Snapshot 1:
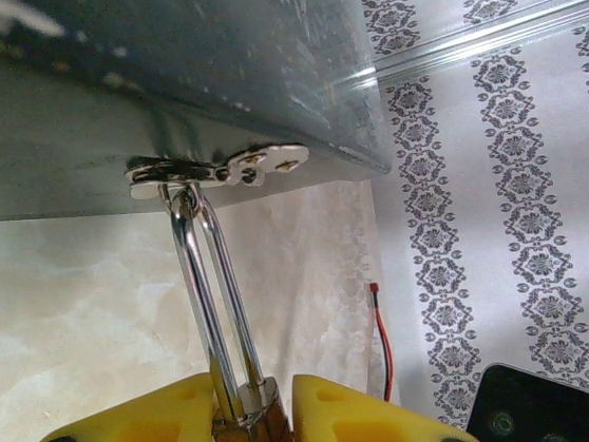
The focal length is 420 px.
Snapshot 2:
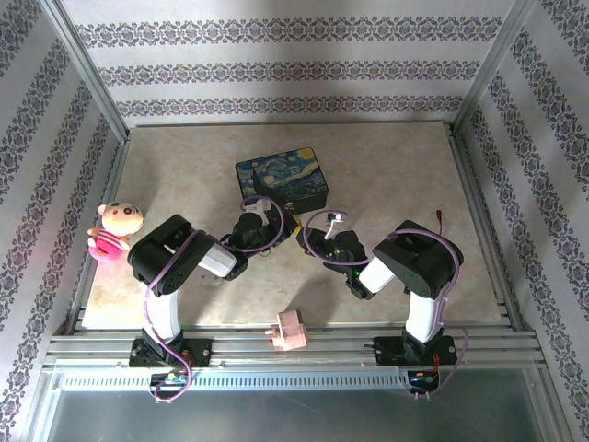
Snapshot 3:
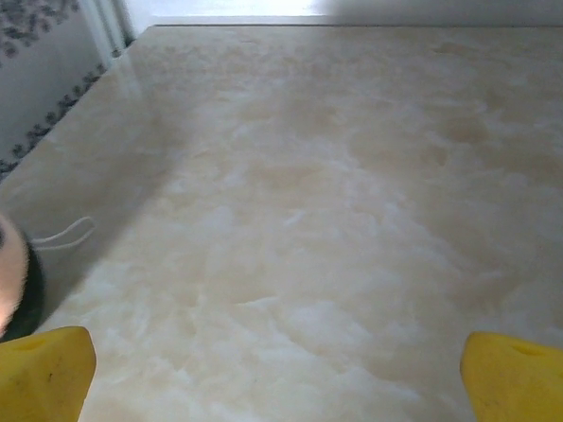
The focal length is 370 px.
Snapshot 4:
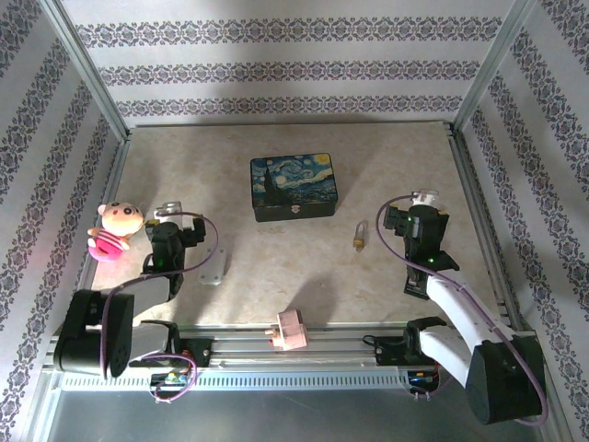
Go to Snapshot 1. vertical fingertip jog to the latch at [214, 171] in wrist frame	48 mm up
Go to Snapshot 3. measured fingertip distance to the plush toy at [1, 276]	127 mm
